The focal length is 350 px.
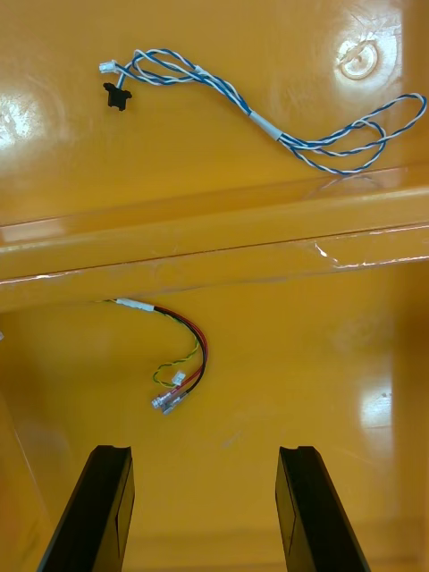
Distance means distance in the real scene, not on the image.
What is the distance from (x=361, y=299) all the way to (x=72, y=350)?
19.2 centimetres

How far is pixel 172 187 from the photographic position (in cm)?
20.3

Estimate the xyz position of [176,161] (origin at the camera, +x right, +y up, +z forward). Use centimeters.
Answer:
(-1.7, 7.0, 19.8)

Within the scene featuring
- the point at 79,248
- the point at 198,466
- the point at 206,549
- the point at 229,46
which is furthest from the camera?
the point at 206,549

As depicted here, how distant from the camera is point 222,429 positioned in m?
0.254

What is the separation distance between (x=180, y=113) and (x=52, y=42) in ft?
0.247

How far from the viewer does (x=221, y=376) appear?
0.240 metres

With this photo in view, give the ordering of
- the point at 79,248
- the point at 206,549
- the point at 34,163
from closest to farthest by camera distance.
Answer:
1. the point at 79,248
2. the point at 34,163
3. the point at 206,549

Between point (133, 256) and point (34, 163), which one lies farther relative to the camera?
point (34, 163)

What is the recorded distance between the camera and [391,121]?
18.6 centimetres

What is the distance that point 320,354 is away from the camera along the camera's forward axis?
0.762 ft

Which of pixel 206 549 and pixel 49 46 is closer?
pixel 49 46

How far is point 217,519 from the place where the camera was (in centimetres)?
28.2

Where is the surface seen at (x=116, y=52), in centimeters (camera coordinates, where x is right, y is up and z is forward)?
(-4.7, 12.2, 18.3)

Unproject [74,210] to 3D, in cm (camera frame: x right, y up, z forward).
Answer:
(-7.9, 4.5, 20.9)

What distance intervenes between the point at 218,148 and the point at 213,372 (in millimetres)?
142

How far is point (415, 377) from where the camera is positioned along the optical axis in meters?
0.235

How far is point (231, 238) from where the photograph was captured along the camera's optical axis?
14.8 centimetres

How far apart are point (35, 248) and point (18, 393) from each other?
0.496ft

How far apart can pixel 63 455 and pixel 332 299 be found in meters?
0.231

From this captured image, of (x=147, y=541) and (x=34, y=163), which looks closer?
(x=34, y=163)

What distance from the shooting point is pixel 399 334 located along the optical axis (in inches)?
8.88
